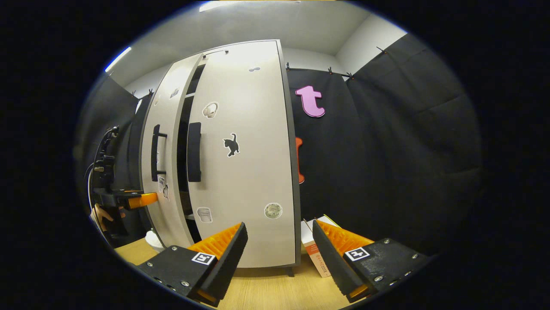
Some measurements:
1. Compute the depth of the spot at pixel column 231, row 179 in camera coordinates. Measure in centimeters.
I'd say 30 centimeters.
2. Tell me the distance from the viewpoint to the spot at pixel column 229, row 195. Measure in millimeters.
Somewhere near 296 millimeters.
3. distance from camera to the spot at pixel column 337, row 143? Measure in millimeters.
It's about 869 millimeters away.
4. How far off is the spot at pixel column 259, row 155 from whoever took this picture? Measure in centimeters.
The camera is 31 centimeters from the spot at pixel column 259, row 155.
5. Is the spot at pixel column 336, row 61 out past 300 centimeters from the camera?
no
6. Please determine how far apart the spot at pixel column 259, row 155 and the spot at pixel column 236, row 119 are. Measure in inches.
My estimate is 5 inches.
